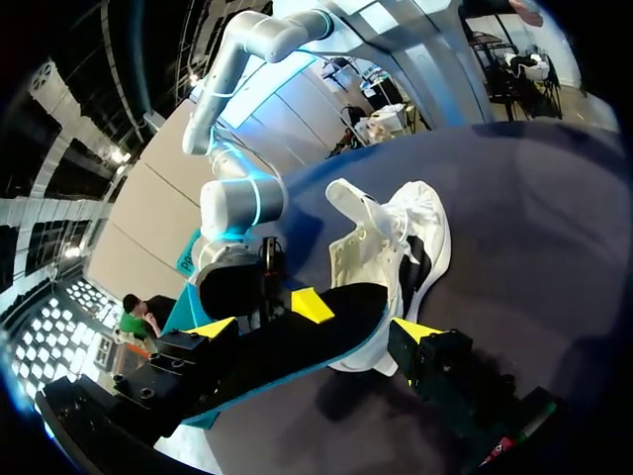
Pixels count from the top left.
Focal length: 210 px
[request] I want to know how far the surface at [417, 131] is from the shoe @ [396, 232].
[reply] About 220.5 cm apart.
[request] What depth does the camera see the shoe @ [396, 232] at?
[reply] 20.7 cm.
[request] Where along the depth axis is the insole @ [297, 362], counting from the camera?
[reply] Close to 11.9 cm.
[request] I want to know how far the surface at [417, 131] is from the camera.
[reply] Roughly 178.7 cm from the viewpoint.
[request] dist the surface at [193, 359] to the insole @ [297, 362]?
[reply] approx 7.7 cm
